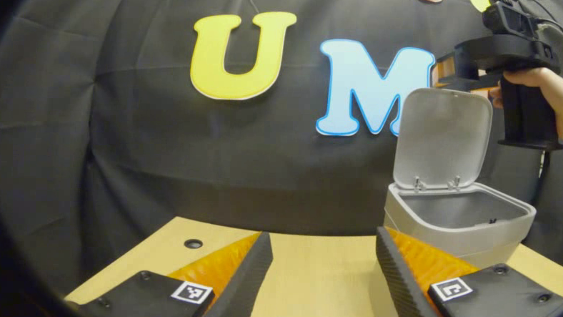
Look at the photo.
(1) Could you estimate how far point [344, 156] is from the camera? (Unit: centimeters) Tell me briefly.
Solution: The distance from the camera to point [344, 156] is 67.5 centimeters.
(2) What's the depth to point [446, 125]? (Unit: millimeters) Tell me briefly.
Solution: From the viewpoint of this photo, point [446, 125] is 368 millimeters away.
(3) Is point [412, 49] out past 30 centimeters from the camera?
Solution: Yes
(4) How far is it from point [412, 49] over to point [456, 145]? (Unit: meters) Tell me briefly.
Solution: From point [412, 49] to point [456, 145] it is 0.417 meters.
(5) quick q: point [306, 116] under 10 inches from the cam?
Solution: No
